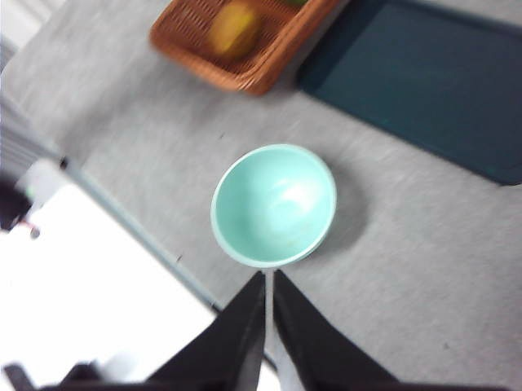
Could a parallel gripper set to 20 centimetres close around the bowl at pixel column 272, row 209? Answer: Yes
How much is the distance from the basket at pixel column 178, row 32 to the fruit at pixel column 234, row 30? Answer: About 10 centimetres
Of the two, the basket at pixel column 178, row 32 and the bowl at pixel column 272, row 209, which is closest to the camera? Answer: The bowl
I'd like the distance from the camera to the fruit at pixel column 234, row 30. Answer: About 44 centimetres
